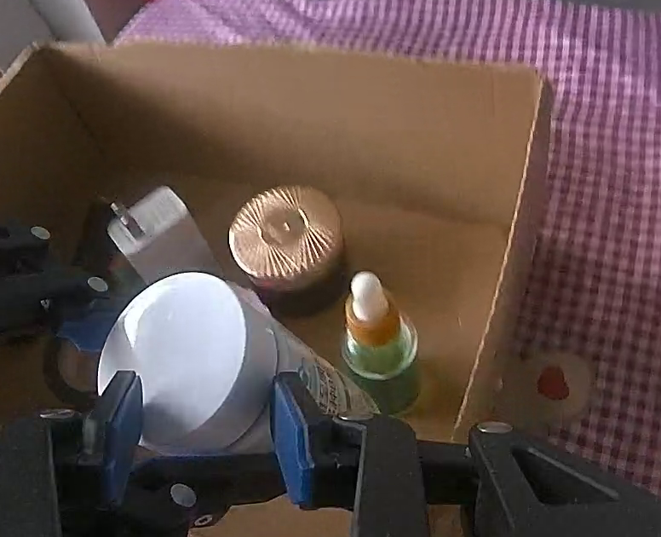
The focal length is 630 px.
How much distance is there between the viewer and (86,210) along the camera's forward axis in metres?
0.398

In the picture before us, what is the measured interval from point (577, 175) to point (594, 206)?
0.074ft

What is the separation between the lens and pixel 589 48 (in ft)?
1.232

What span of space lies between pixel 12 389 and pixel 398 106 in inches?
10.33

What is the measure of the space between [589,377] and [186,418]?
0.720 ft

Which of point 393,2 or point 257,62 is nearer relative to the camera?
point 257,62

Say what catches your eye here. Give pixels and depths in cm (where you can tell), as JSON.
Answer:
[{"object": "green dropper bottle", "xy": [376, 336], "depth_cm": 23.6}, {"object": "open cardboard box", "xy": [508, 251]}, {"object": "white tube", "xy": [212, 360], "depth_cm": 13.1}]

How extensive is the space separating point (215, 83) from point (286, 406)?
0.241 m

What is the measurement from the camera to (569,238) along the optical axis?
31.9cm

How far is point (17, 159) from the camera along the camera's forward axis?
34.5 centimetres

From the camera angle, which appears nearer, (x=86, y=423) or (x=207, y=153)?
(x=86, y=423)

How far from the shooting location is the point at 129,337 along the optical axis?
0.141 m

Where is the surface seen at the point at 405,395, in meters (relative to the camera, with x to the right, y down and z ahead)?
(0.033, 0.055, 0.268)

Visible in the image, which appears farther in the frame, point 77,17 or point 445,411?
point 77,17

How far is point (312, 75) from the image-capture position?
28.7cm

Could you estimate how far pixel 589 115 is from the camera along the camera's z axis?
0.359m

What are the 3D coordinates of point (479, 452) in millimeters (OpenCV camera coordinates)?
(22, 26, 86)

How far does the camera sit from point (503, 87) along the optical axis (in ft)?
0.823
